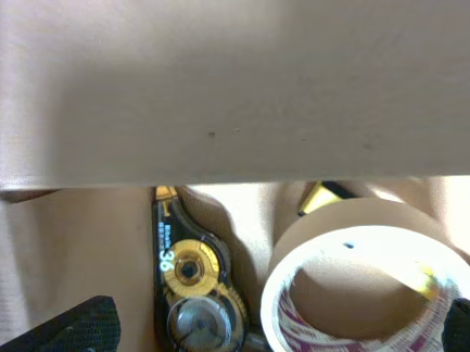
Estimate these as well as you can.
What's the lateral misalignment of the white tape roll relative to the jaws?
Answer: 4.0 centimetres to the right
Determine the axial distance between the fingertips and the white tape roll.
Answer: Around 4.8 centimetres
